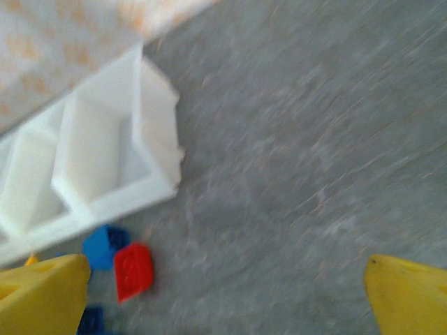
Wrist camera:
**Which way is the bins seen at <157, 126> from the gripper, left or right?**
left

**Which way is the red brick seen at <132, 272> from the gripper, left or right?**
left

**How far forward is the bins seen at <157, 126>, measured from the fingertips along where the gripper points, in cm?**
22.0 cm

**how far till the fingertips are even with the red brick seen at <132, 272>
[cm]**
12.9 cm

